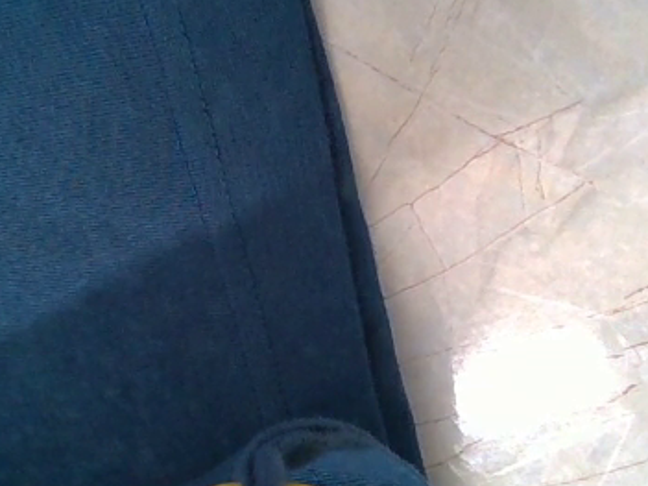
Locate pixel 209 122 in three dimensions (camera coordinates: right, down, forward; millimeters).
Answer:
(-20, -21, 124)

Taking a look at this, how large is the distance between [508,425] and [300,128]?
2.66 inches

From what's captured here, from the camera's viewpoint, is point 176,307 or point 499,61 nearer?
point 499,61

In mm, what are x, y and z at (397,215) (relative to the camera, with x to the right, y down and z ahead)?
(12, -5, 126)

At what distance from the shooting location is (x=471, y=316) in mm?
131

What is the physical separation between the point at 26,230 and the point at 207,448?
2.32 inches

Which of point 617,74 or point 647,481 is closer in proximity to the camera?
point 617,74

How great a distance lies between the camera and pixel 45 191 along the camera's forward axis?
0.444 ft

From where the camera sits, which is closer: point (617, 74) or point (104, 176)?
point (617, 74)

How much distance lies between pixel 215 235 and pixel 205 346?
0.080 feet

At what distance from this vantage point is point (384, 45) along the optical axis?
11.6 cm

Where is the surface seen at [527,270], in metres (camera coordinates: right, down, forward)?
(0.034, 0.005, 0.126)

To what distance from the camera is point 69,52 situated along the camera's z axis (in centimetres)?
12.4

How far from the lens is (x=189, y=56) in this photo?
120 millimetres

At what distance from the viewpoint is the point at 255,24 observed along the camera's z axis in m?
0.12

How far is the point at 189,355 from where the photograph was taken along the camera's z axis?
0.474 ft

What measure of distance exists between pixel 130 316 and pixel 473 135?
0.07 metres

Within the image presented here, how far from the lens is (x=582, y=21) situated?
0.11 m

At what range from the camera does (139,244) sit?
0.14 meters

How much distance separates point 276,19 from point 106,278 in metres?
0.06

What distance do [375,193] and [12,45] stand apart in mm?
70
